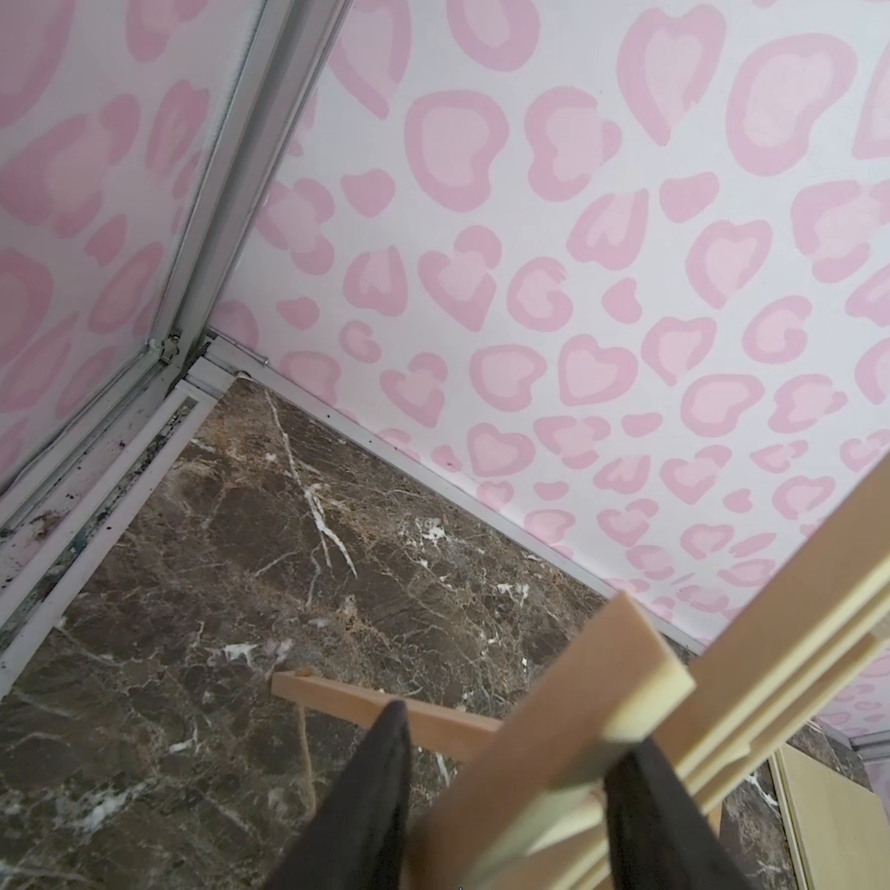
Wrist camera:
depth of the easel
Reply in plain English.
In camera coordinates, the easel has a depth of 0.072 m.
